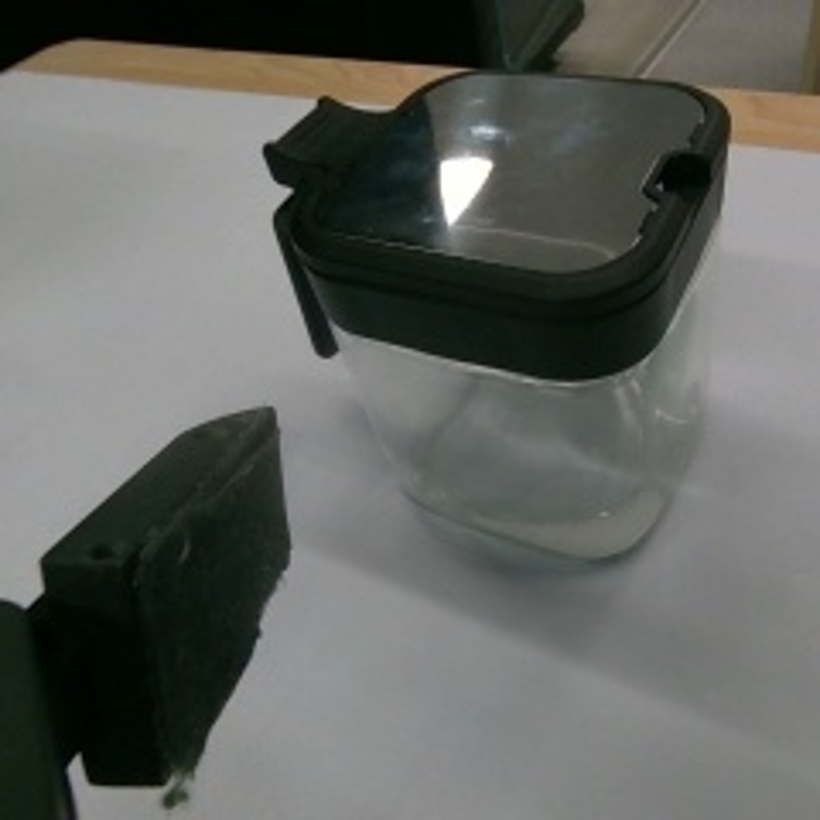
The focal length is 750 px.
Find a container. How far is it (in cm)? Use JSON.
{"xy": [497, 220], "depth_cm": 13.1}
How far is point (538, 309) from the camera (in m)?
0.119
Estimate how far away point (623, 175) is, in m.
0.134
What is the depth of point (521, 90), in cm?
16.2
